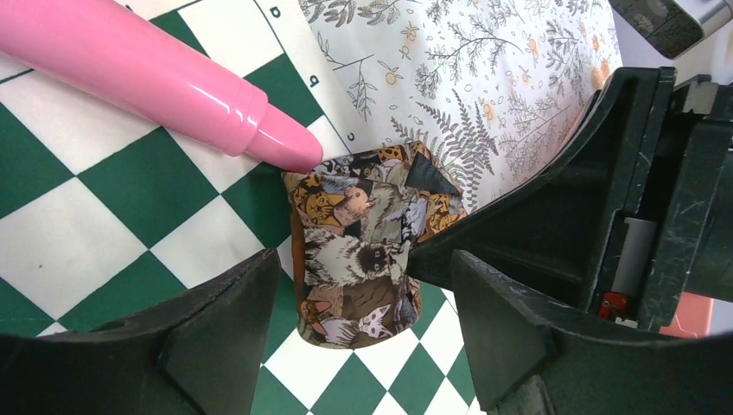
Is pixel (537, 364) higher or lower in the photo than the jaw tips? lower
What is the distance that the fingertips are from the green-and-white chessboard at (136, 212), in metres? 0.093
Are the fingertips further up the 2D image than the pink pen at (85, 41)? no
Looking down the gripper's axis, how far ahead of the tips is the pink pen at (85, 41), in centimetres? 3.4
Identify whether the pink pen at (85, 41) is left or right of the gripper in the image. left
